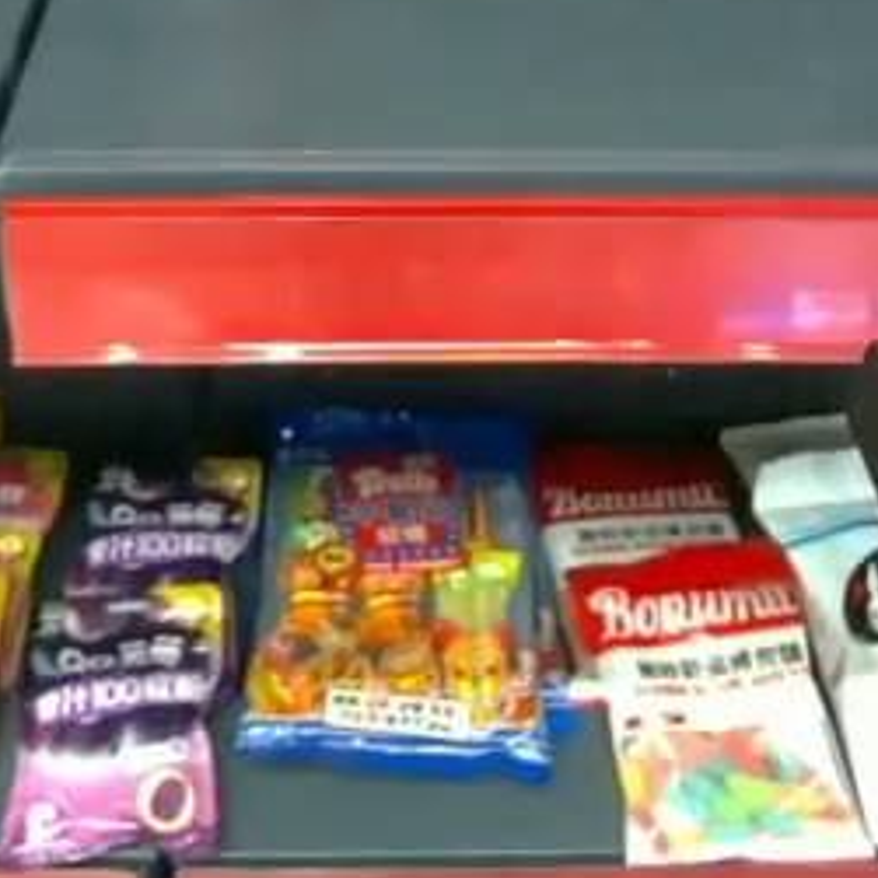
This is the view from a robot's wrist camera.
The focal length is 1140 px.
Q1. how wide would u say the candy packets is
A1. Best guess: 15.2 centimetres.

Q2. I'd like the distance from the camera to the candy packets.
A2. Depth: 62.2 centimetres.

